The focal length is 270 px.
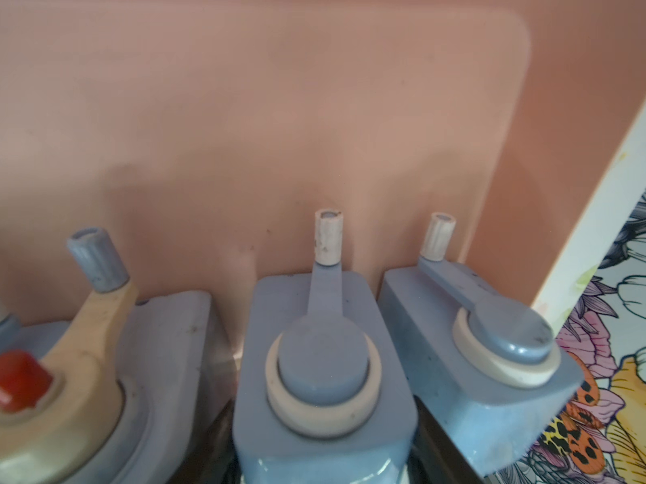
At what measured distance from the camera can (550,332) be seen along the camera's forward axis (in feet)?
0.326

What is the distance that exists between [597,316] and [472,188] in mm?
257

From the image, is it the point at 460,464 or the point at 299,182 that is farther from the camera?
the point at 299,182

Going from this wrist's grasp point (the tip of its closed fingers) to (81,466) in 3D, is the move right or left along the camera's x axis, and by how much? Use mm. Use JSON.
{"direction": "left", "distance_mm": 58}

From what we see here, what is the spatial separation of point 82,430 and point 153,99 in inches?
3.43

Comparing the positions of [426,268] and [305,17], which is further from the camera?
[426,268]

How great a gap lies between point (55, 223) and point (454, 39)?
0.157 meters

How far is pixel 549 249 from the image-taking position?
0.118 meters

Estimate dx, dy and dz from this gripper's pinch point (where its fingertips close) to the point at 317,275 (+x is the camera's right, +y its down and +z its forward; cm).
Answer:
(-0.3, -4.1, 1.7)

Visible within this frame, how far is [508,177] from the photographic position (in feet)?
0.421

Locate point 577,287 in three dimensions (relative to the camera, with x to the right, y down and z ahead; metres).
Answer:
(0.202, 0.034, 0.213)

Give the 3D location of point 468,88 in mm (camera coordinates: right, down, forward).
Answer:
(58, -57, 110)

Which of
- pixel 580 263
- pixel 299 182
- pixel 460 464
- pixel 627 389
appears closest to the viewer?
pixel 460 464

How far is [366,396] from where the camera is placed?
6.9 cm

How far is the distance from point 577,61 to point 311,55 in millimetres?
94

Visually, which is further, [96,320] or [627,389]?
[627,389]

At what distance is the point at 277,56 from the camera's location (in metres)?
0.090

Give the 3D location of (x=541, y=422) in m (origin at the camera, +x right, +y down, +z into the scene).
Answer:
(0.087, 0.067, 0.105)

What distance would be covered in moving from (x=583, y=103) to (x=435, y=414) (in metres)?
0.121

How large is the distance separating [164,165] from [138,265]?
0.043 m

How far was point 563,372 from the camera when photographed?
10.1 centimetres

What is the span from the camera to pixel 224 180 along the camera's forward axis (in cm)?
10.6

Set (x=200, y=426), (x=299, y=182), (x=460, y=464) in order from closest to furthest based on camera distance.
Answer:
(x=460, y=464) < (x=200, y=426) < (x=299, y=182)

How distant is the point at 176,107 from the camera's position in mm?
91

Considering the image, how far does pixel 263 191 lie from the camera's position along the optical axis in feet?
0.365

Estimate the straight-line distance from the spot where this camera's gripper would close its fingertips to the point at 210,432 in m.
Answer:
0.038

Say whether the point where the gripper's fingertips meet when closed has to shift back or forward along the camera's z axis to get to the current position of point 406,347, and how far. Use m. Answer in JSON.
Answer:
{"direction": "forward", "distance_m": 0.028}
